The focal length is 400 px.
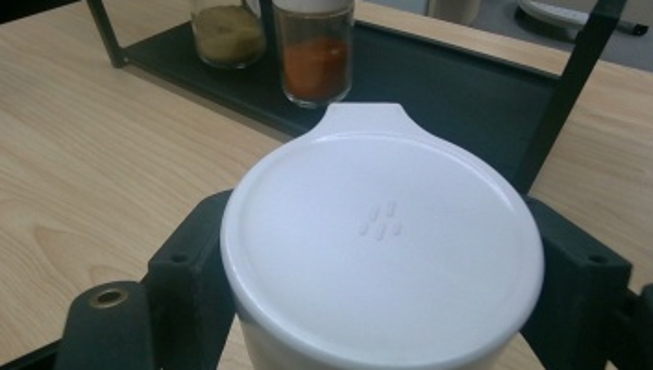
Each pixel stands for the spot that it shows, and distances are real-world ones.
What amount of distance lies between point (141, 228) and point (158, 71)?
0.691ft

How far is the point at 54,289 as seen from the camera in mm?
237

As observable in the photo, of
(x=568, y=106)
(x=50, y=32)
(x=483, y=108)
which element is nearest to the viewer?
(x=568, y=106)

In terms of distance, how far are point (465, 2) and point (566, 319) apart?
222.3cm

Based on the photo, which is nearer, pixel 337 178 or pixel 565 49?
pixel 337 178

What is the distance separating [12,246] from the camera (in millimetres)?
261

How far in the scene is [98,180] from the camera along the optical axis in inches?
12.22

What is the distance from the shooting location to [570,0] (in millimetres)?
1423

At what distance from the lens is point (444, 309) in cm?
6.1

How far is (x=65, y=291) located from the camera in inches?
9.29

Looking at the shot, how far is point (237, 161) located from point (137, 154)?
0.279ft

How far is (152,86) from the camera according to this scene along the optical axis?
42.1 cm

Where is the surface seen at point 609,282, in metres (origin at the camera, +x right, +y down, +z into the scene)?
(0.048, 0.017, 0.067)

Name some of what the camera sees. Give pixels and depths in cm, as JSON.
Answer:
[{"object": "cap", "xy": [383, 245], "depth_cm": 7.0}]

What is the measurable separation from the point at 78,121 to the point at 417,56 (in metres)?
0.346

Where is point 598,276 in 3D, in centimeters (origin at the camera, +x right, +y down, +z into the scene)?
(4.6, 1.5, 6.7)

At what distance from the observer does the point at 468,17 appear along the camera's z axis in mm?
2115

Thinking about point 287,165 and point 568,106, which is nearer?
point 287,165
